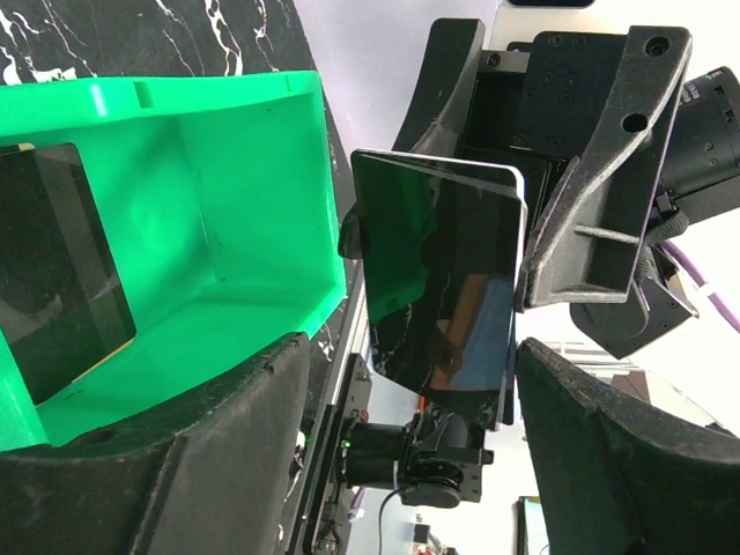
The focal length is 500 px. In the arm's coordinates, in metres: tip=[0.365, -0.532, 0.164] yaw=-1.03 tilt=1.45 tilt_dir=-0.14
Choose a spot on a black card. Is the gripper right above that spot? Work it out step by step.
Black card: at (433, 254)
Spot straight below the gripper: (409, 341)
Offset right in the image ≈ -0.003 m
Offset up in the image ≈ 0.025 m
Image right, in the arm's axes = (cos(yaw), sin(yaw)) = (cos(-1.03), sin(-1.03)) = (0.515, -0.857)
Image up, in the arm's axes = (-sin(yaw), cos(yaw)) = (0.857, 0.515)
Move = offset right * image right + offset up * image up = -0.003 * (0.515, -0.857) + 0.025 * (0.857, 0.515) = (0.020, 0.015) m
New position = tip + move = (0.365, -0.532) + (0.020, 0.015) = (0.385, -0.517) m
Length of the move = sqrt(0.020^2 + 0.015^2) = 0.025 m
Lined up (within 0.02 m)? 0.025 >= 0.02, so no
